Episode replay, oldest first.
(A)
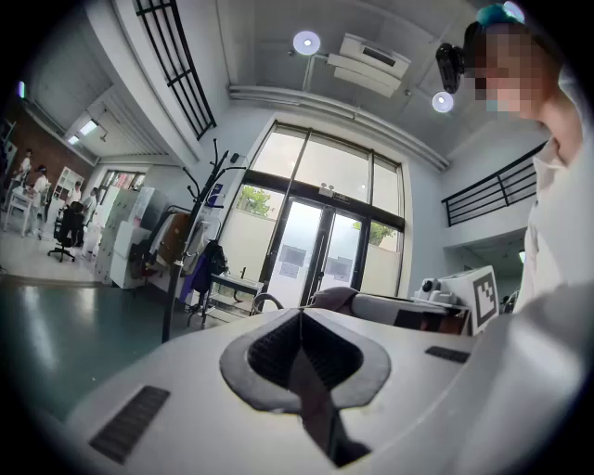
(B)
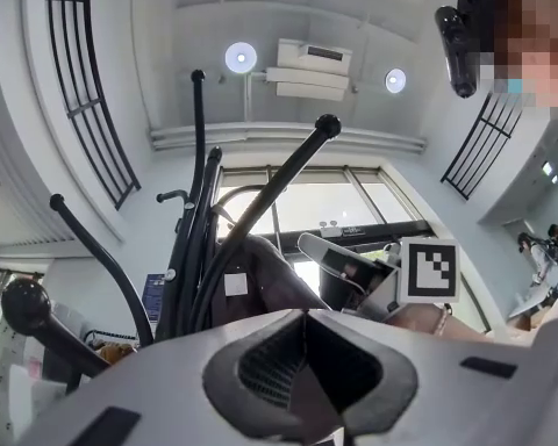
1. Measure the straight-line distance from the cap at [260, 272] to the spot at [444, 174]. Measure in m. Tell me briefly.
Around 4.75 meters, point to point.
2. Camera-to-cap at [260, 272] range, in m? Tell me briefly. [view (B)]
The depth is 0.25 meters.
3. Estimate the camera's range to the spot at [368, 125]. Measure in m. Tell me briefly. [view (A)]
Approximately 2.61 meters.
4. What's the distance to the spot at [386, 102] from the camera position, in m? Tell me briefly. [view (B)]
Roughly 3.25 meters from the viewpoint.
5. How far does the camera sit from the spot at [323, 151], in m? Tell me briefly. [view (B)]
That's 3.29 meters.
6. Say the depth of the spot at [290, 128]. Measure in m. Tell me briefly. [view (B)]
Its depth is about 3.09 meters.
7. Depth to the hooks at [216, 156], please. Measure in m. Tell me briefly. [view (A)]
Approximately 0.72 meters.
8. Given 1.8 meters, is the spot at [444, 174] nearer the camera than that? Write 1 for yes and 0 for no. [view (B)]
0
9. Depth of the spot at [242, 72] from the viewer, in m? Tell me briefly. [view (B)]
Roughly 2.41 meters.
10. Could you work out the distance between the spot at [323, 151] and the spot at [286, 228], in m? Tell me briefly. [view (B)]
About 1.91 meters, straight-line.
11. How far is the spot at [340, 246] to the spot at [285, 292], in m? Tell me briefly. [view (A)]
roughly 1.28 meters
